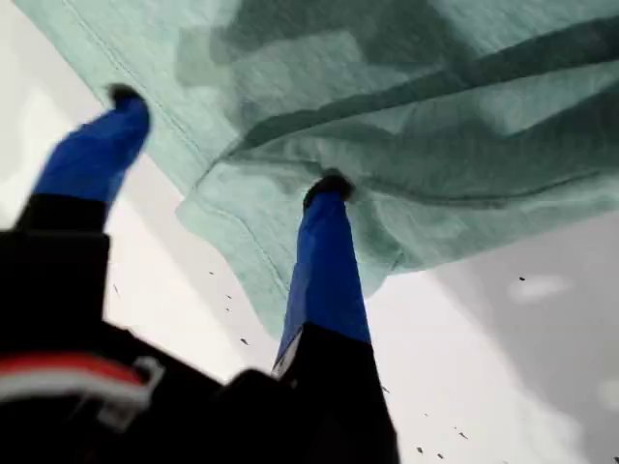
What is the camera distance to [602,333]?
0.522 ft

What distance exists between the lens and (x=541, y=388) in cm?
18.2

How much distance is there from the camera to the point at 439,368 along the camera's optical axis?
20.3 centimetres

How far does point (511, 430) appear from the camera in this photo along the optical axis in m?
0.20

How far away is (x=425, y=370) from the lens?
0.21 m

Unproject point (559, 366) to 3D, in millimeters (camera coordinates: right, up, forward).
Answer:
(91, -49, 173)

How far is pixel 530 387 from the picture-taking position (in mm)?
184

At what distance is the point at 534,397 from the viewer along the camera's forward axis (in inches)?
7.32

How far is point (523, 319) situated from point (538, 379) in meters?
0.03

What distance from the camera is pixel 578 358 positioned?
167 millimetres

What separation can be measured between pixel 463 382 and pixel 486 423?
0.02m

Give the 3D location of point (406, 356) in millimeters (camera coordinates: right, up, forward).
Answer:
(44, -54, 208)

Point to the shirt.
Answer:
(386, 107)

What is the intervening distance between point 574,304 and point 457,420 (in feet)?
0.28

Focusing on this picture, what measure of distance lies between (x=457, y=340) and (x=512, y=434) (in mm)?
52
